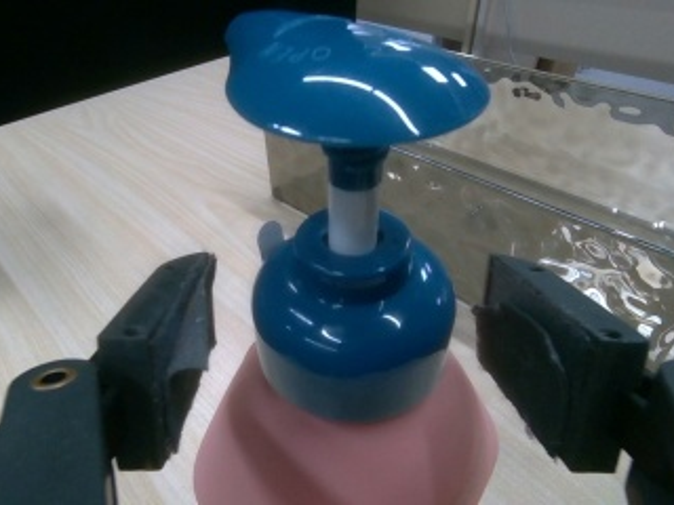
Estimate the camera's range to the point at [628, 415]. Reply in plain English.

About 2.7 inches.

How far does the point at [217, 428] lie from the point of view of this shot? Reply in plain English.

Looks like 4.2 inches.

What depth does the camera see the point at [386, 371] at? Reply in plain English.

Maybe 3.0 inches.

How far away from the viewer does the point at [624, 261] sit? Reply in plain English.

7.2 inches from the camera.

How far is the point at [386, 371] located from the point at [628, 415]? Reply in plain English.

Around 1.4 inches, point to point.

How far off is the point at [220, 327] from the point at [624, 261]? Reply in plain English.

Roughly 7.4 inches in a straight line.

